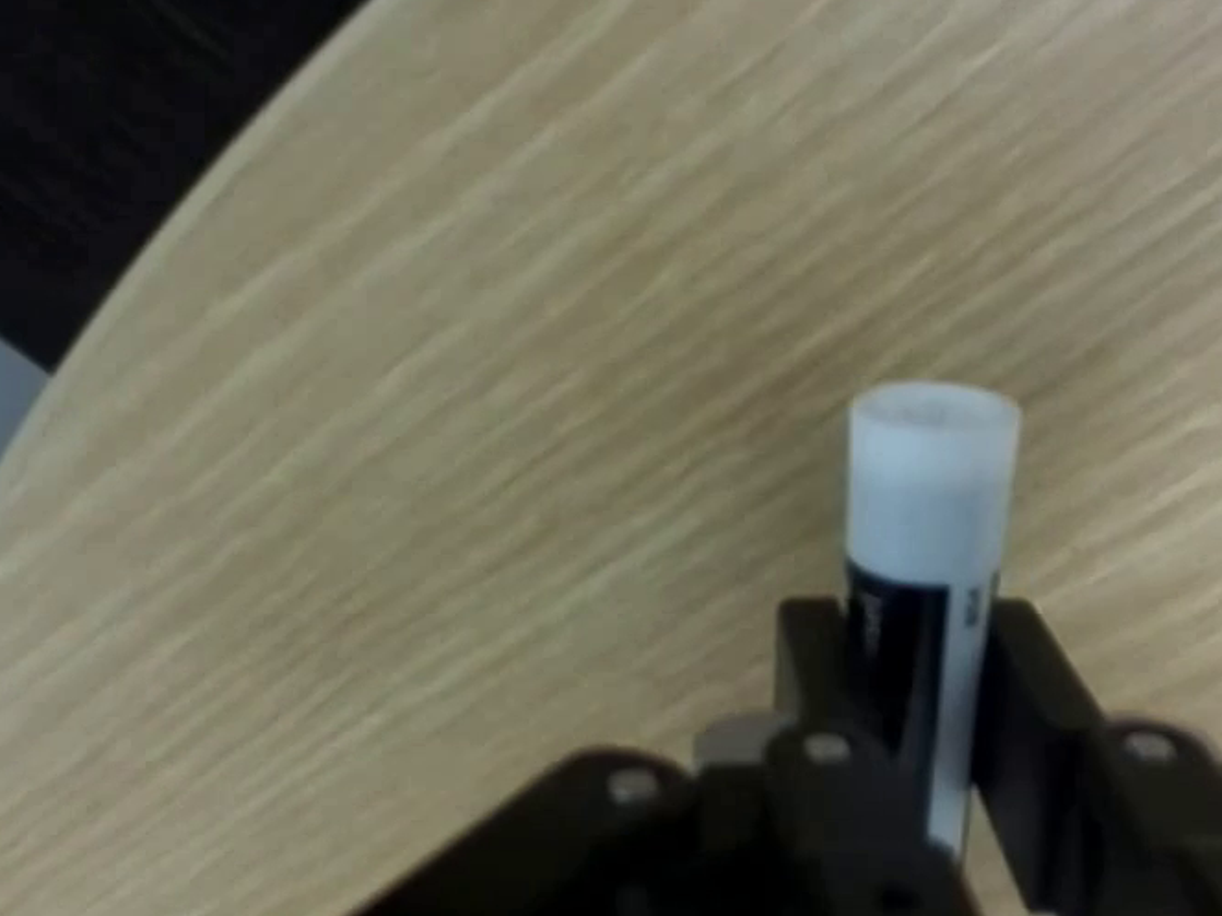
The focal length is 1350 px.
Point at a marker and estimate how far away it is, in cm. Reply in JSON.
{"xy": [929, 487], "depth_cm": 15.1}
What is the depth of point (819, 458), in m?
0.19
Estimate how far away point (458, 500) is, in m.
0.20
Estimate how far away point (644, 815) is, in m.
0.12
